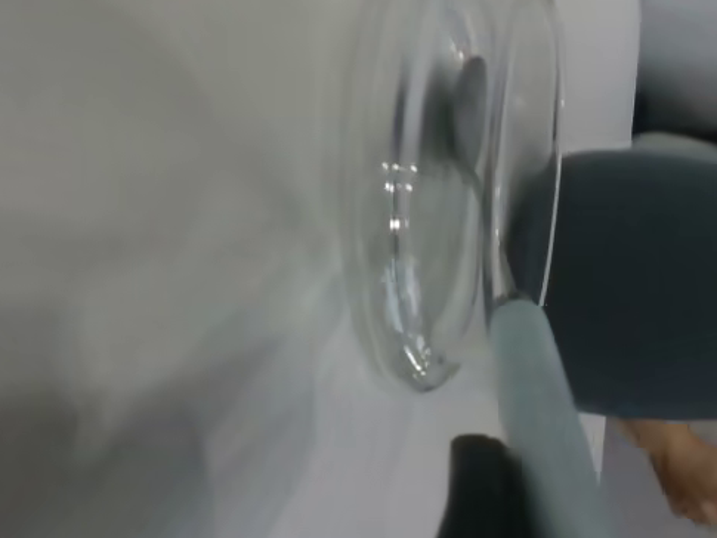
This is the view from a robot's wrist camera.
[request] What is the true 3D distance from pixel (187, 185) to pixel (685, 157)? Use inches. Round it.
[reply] 9 inches
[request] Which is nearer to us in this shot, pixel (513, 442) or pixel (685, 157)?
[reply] pixel (513, 442)
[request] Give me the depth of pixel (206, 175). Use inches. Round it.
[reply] 5 inches
